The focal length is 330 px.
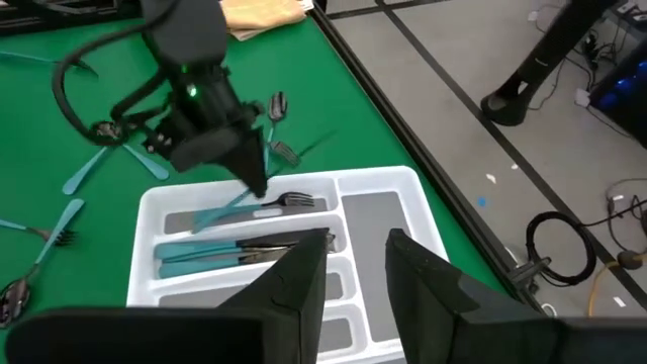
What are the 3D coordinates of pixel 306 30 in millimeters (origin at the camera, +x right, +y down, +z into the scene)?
(-39, -334, 713)

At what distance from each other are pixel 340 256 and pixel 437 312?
357 millimetres

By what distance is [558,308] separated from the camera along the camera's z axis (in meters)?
1.336

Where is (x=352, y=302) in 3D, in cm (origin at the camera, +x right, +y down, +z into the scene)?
(3.3, 14.4, 39.5)

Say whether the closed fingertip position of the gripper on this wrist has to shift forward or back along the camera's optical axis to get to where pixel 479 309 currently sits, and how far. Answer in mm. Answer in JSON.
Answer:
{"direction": "back", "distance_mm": 51}

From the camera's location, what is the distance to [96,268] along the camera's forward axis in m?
0.414

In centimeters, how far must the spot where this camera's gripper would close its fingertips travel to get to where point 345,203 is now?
38.5

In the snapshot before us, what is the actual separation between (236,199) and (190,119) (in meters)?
0.160

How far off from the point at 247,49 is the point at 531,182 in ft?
5.289

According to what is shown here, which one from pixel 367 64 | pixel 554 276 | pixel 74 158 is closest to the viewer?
pixel 74 158

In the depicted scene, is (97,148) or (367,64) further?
(367,64)

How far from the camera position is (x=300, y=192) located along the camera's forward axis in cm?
48.2

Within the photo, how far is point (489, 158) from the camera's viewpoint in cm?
173.0

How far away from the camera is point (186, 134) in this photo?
32.9 centimetres

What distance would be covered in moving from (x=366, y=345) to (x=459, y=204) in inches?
10.28

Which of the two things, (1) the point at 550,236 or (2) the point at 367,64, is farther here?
(2) the point at 367,64

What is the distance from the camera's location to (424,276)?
0.073 m

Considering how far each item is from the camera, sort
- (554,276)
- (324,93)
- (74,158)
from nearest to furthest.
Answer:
(74,158), (324,93), (554,276)

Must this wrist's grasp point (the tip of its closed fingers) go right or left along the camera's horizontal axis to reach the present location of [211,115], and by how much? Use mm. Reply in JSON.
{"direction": "left", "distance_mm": 122}

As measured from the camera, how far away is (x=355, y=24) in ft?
7.227

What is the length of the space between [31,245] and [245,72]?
16.70 inches

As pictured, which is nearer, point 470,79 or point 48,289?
point 48,289

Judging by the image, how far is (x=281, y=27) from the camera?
708 millimetres

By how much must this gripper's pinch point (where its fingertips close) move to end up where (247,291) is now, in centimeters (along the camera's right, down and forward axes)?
(-2.6, 0.3, -4.6)

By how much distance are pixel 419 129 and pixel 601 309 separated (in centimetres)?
112.4

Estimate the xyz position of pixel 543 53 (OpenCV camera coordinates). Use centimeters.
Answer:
(107.3, -64.0, 158.9)

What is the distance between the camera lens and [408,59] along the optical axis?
2.082 metres
